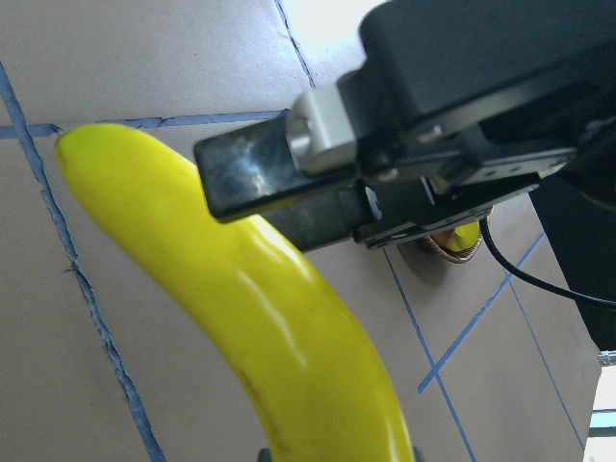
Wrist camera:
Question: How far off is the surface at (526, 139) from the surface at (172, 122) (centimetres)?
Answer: They're about 37.4 centimetres apart.

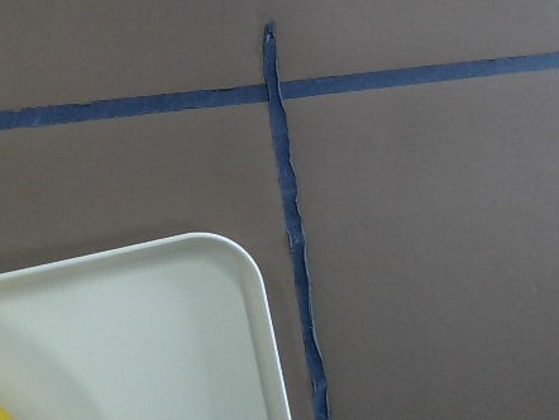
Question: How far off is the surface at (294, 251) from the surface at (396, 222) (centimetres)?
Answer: They're about 6.3 centimetres apart.

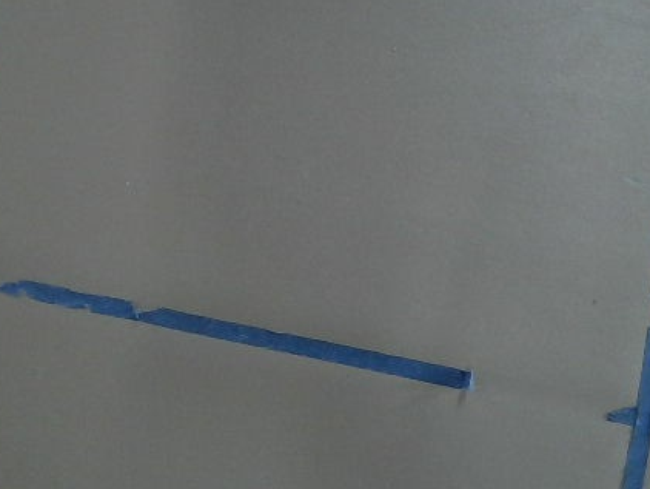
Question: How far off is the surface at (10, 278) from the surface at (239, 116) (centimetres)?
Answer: They're about 15.4 centimetres apart.

